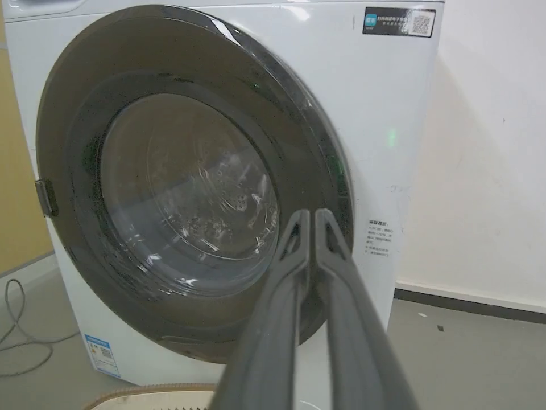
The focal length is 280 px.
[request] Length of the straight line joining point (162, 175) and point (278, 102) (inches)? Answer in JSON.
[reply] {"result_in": 10.5}
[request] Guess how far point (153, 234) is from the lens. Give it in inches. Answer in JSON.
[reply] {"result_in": 20.5}
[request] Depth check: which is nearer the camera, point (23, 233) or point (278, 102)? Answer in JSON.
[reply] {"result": "point (278, 102)"}
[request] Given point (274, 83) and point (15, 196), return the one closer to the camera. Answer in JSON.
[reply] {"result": "point (274, 83)"}
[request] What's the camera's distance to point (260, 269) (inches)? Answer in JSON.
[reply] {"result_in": 17.0}
